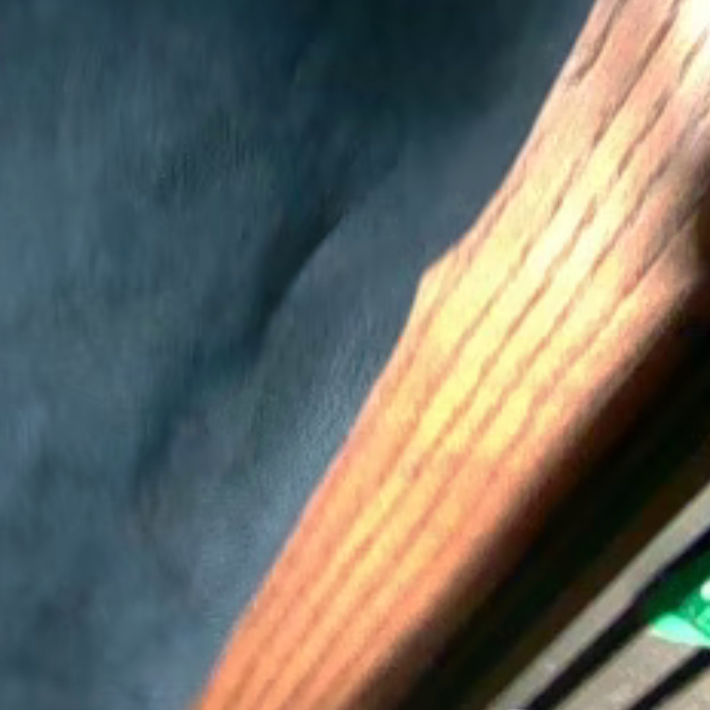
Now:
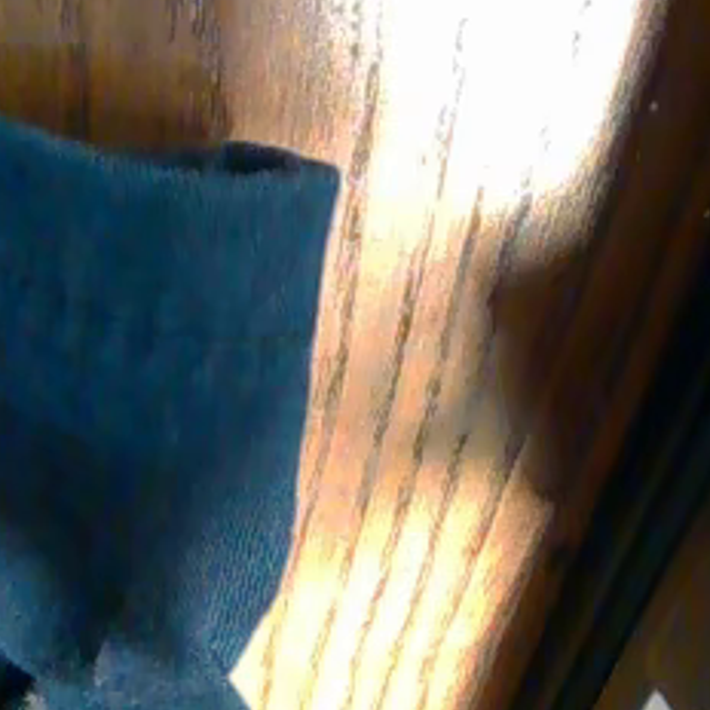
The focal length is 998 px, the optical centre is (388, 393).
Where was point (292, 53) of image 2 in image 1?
out of view
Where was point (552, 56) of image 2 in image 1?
out of view
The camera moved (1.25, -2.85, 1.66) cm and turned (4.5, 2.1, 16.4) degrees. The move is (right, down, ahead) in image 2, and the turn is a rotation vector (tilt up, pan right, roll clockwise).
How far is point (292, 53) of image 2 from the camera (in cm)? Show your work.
Match in image 1: out of view, so can't triangulate
Estimated depth ≈ 6.8 cm
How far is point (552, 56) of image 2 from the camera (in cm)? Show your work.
Match in image 1: out of view, so can't triangulate
Estimated depth ≈ 7.5 cm
